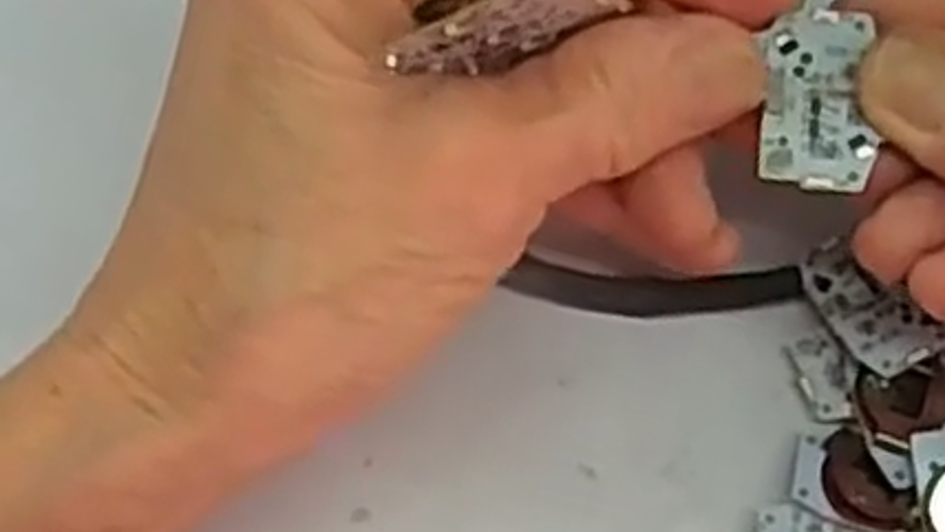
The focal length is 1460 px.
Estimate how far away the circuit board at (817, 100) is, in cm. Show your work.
Opposite edges: (826, 6), (815, 195)
Real size: about 2.9 cm
Size in pixels = sqrt((826 - 815)^2 + (195 - 6)^2) = 189 px
Depth = focal length * real size / size in pixels = 1460 * 2.9 / 189 = 22.4 cm
